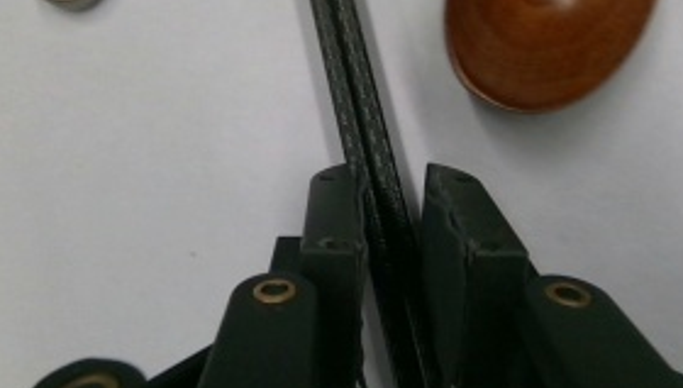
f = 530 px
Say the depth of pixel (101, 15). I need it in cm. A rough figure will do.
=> approx. 12 centimetres
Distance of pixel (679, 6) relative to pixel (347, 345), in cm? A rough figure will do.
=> approx. 11 centimetres
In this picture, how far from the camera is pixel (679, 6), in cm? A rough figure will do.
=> approx. 12 centimetres
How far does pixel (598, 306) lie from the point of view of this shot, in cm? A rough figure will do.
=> approx. 6 centimetres
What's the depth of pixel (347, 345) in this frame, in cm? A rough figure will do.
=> approx. 7 centimetres
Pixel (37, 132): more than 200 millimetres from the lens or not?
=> nope
